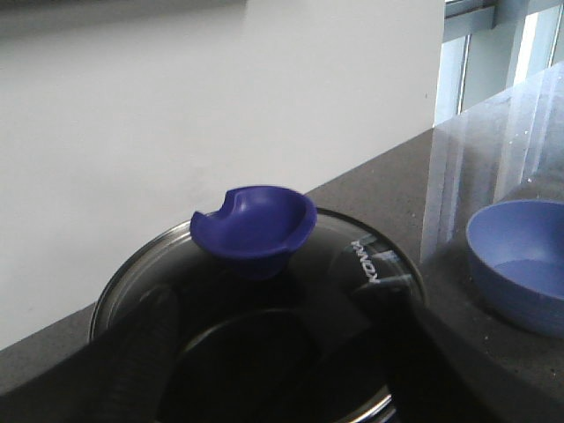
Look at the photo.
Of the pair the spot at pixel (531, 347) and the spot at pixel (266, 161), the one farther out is the spot at pixel (266, 161).
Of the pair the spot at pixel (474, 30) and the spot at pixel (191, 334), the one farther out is the spot at pixel (474, 30).
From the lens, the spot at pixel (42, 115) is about 0.36 meters away.
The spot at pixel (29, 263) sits 0.40 meters from the camera.
